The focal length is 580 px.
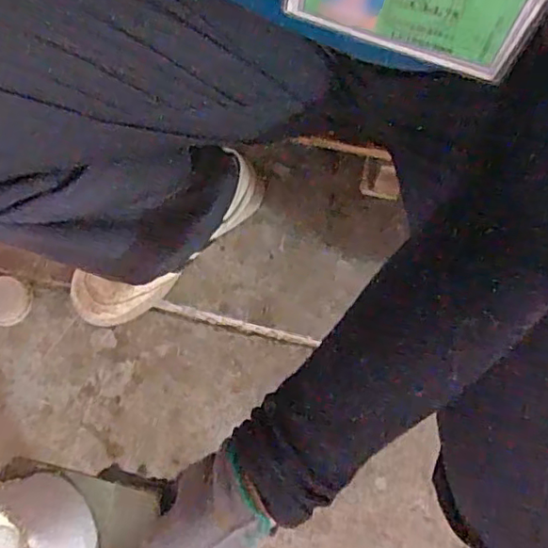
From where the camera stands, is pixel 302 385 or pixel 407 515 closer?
pixel 302 385

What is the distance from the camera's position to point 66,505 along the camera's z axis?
0.37m

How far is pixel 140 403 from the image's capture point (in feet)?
1.98

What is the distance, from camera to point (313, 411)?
12.95 inches

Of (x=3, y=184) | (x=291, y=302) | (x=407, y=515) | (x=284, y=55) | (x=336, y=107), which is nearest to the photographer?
(x=3, y=184)

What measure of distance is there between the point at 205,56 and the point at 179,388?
361 mm

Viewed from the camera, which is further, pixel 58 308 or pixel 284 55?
pixel 58 308

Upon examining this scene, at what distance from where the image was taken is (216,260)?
0.64 m

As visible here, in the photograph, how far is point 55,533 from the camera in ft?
1.17

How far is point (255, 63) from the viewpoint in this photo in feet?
1.21

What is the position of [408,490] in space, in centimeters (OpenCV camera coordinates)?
(12.6, 20.2, 57.3)

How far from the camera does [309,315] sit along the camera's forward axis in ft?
2.05

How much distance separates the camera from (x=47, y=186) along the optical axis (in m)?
0.34

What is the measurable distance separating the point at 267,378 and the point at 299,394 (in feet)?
0.90

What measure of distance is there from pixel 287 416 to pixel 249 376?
0.28m

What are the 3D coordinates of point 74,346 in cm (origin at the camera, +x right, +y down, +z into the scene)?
(-20.8, 7.5, 61.6)

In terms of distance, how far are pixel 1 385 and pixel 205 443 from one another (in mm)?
220

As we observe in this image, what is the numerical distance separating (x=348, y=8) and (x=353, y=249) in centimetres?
42.2

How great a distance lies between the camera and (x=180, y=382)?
608 mm

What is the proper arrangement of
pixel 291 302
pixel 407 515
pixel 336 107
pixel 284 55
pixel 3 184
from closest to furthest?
pixel 3 184, pixel 284 55, pixel 336 107, pixel 407 515, pixel 291 302

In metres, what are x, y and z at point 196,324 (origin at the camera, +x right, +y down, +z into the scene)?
(-0.082, 0.052, 0.623)

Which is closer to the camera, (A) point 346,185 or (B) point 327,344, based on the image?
(B) point 327,344

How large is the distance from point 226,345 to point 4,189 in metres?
0.34
